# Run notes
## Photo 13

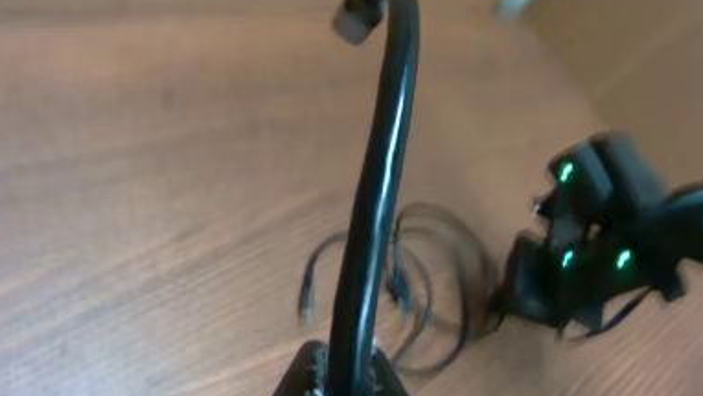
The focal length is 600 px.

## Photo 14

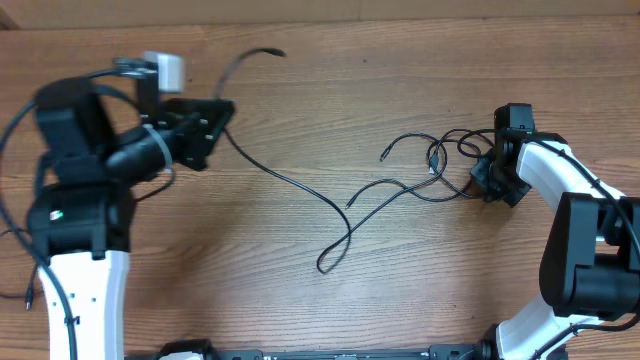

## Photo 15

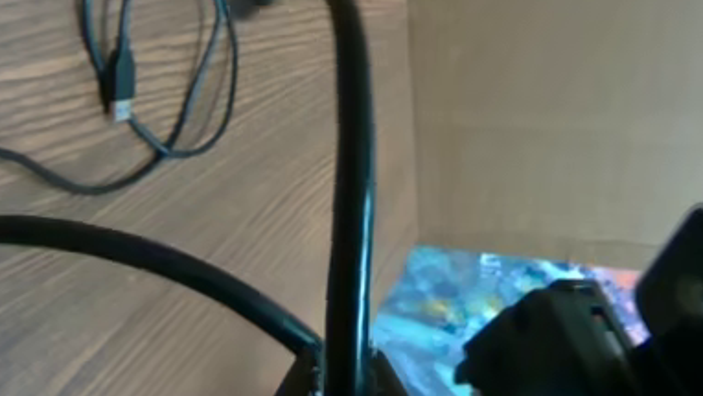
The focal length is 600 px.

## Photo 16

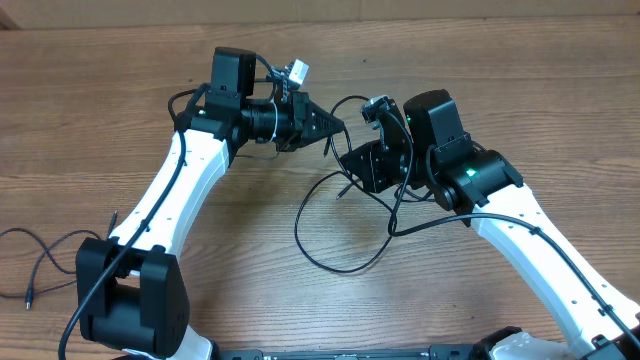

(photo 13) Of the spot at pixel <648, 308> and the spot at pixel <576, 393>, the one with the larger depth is the spot at pixel <648, 308>.
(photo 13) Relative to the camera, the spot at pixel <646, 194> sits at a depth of 469 mm.
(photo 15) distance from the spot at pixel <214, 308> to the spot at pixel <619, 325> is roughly 347 mm
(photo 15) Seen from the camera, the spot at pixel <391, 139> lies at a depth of 833 mm.
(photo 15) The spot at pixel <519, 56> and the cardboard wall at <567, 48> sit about 65 mm from each other.
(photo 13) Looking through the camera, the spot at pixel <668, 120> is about 932 mm away.
